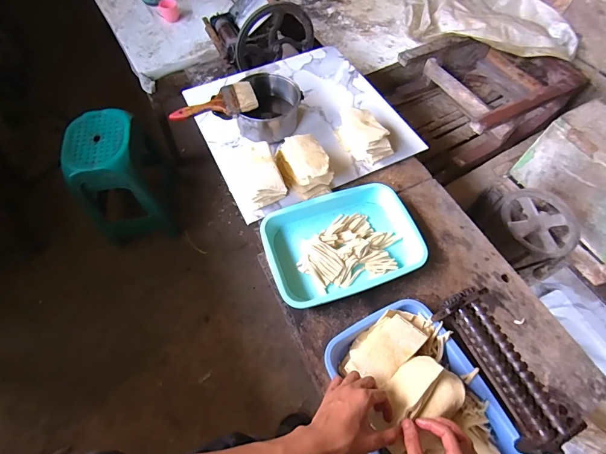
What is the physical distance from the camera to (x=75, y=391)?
1.335 m

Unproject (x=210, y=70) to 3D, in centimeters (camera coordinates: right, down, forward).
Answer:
(-37.9, -64.0, 141.3)

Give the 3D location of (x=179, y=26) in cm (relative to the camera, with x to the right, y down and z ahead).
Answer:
(-57.2, -92.7, 160.1)

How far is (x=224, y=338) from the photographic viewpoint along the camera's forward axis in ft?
4.885

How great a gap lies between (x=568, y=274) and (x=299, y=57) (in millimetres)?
1387

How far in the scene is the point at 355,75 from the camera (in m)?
1.038

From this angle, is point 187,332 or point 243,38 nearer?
point 243,38

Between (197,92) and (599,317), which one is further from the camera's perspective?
(599,317)

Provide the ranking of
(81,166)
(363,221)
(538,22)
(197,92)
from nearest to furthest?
(363,221)
(197,92)
(81,166)
(538,22)

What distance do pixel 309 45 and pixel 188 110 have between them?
1.764ft

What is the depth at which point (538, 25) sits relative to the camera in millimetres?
1439

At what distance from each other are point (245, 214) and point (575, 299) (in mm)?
1484

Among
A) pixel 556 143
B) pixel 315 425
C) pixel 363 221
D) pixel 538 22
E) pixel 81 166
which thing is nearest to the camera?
pixel 315 425

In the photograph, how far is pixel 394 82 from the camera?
1501mm

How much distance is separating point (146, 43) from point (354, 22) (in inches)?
36.56

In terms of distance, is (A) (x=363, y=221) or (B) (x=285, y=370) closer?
(A) (x=363, y=221)

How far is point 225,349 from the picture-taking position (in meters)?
1.466

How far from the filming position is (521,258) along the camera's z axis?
42.89 inches

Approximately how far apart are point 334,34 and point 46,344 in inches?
70.83

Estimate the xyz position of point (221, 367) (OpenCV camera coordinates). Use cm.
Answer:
(-33.7, 58.1, 142.6)

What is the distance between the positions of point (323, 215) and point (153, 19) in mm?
1442

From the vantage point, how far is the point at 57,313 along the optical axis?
1.544m

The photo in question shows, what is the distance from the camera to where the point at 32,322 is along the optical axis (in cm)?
152.4
